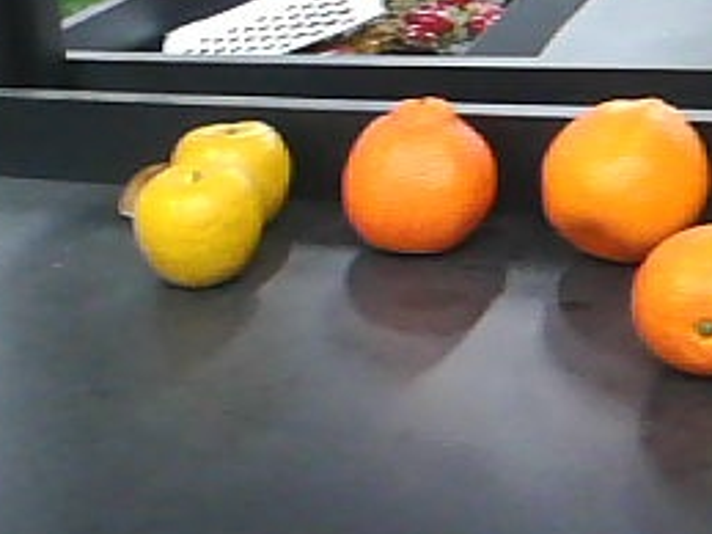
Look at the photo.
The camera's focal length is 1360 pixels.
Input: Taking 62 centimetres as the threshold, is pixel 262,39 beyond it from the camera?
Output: yes
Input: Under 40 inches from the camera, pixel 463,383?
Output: yes
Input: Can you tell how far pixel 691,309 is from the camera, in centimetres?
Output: roughly 70.1 centimetres
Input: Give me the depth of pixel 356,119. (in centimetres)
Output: roughly 98.3 centimetres
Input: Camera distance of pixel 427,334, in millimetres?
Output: roughly 799 millimetres
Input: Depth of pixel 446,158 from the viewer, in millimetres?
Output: roughly 875 millimetres
